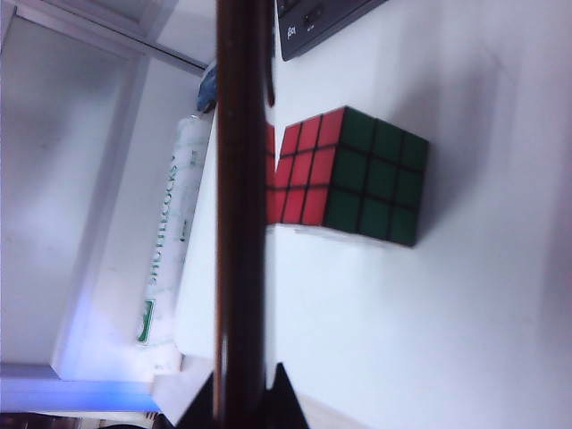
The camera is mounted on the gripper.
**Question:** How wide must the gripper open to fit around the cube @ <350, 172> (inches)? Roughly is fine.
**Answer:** 3 inches

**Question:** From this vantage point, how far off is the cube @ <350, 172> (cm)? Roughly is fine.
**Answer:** 18 centimeters

